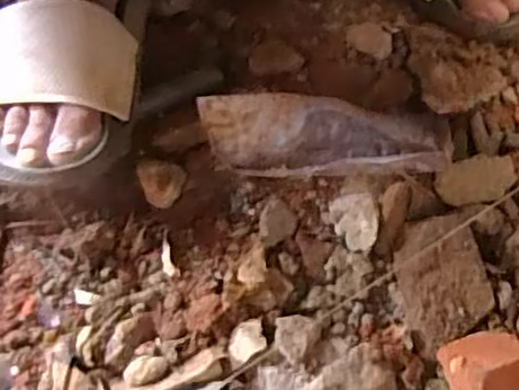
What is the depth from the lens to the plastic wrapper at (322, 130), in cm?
48.2
